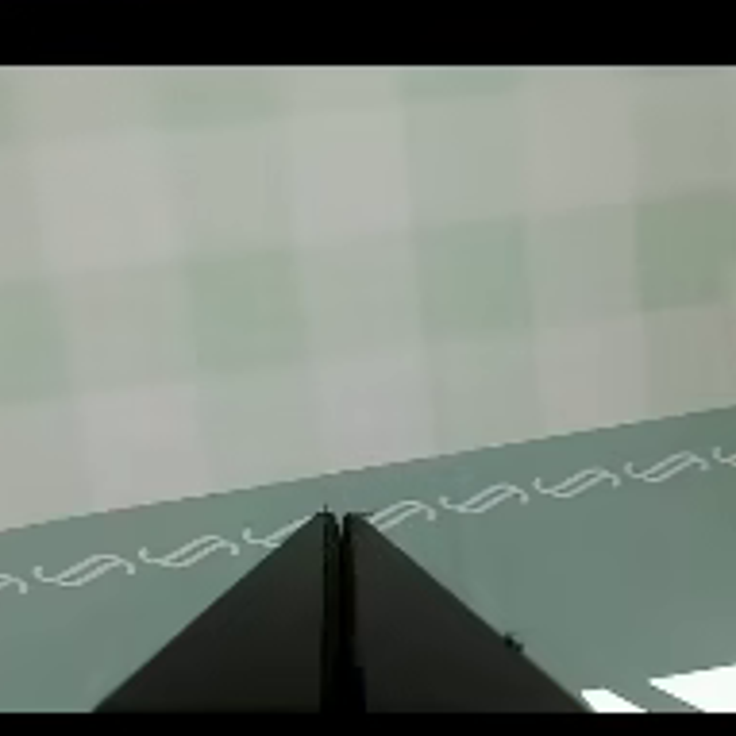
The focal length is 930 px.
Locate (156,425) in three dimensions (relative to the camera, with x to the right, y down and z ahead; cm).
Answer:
(-7.0, 1.9, 30.5)

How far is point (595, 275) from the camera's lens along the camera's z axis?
0.331m

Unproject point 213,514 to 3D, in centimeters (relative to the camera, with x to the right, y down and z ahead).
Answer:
(-5.2, 5.0, 31.2)

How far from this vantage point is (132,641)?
1.019 feet

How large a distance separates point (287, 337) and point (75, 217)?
0.077 meters

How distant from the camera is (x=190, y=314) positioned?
30.3 centimetres

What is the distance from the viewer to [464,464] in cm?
32.9

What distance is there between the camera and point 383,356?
318 millimetres

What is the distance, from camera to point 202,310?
0.304m

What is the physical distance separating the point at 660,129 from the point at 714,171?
0.085 ft

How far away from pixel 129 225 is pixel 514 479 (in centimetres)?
15.9

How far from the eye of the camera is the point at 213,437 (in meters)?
0.309

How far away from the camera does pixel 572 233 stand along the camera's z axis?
328 mm

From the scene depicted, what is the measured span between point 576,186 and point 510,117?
3.4 cm

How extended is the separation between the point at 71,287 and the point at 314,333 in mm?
80

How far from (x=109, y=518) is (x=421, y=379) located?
0.116 m

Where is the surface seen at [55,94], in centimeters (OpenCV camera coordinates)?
(-9.6, -8.4, 28.7)

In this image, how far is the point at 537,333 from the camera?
329mm
